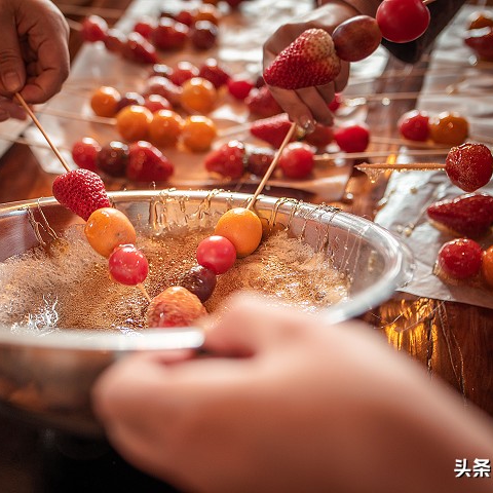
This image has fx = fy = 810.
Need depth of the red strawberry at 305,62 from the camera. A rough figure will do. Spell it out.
Forty-seven centimetres.
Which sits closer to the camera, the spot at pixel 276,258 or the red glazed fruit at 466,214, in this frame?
The spot at pixel 276,258.
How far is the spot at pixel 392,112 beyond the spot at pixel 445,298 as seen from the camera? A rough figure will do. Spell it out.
Twenty-one centimetres.
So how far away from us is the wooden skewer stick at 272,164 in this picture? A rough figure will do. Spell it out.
Forty-seven centimetres.
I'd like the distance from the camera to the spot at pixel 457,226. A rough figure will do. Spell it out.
Fifty-four centimetres.
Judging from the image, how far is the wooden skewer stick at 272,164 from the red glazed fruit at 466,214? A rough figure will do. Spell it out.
Fifteen centimetres.
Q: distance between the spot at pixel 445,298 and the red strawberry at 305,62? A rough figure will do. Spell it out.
Seventeen centimetres.
